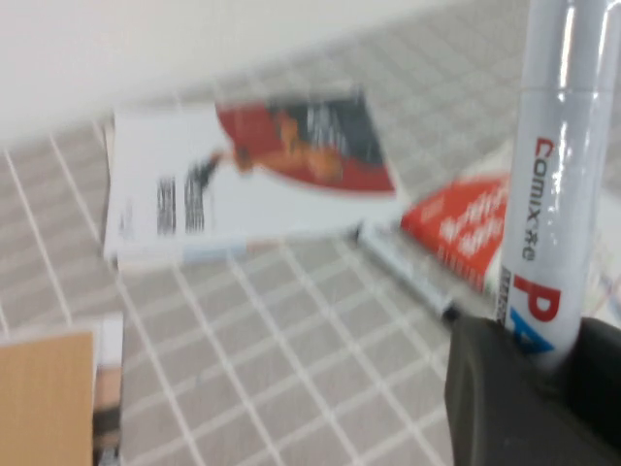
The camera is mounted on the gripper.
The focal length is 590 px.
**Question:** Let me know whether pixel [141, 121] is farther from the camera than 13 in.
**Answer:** yes

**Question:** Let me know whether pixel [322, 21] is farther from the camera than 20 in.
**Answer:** yes

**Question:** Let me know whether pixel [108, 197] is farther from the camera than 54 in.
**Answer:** no

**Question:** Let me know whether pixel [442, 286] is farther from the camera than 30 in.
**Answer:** no

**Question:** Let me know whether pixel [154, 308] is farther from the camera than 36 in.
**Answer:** no

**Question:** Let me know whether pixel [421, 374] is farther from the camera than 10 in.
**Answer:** yes

